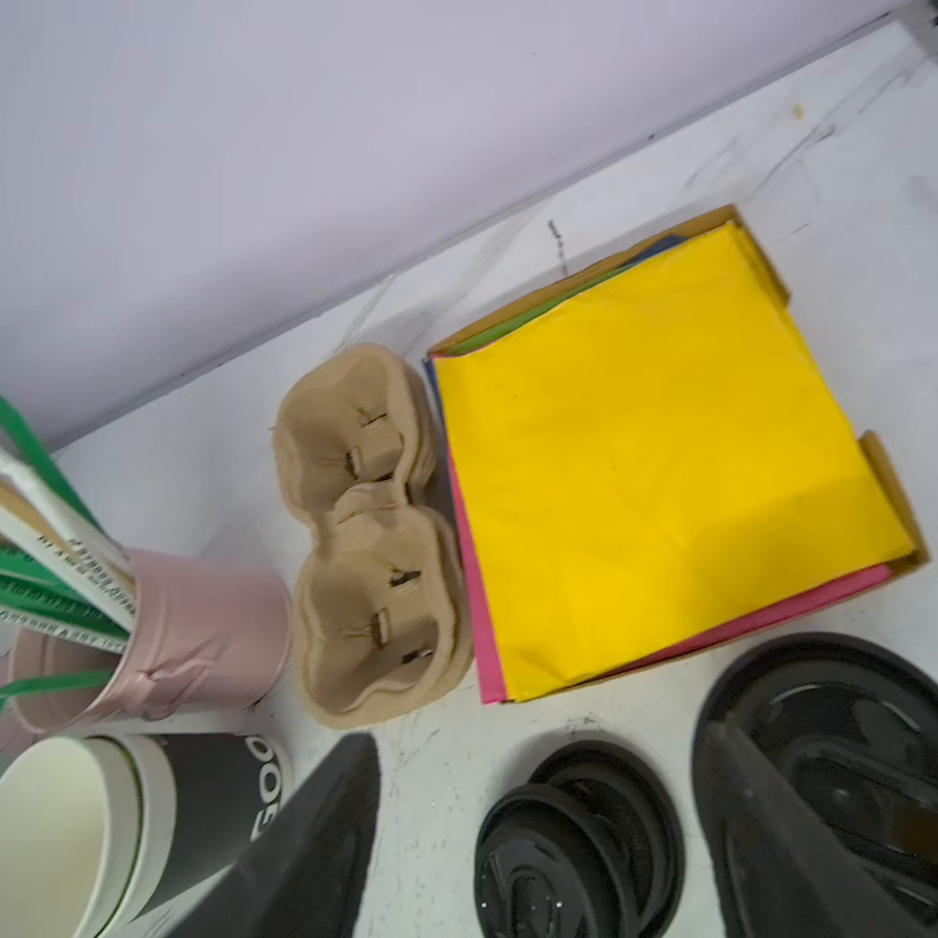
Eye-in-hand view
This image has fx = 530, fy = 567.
The off-center distance of the black lid seen at [868, 740] from the gripper centerline is 4.0 inches right.
The approach depth from the fingertips to the yellow sheet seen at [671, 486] is about 6.9 inches.
To grasp the pink holder seen at [212, 636], the jaws have to slide left.
The horizontal offset in the image from the tool tip to the yellow sheet is 2.7 inches right.
The pink holder seen at [212, 636] lies ahead of the gripper tips, along the gripper axis, by 6.8 inches.
Moving straight along its axis, the tool tip reaches the level of the black lid seen at [868, 740] after 1.8 inches.
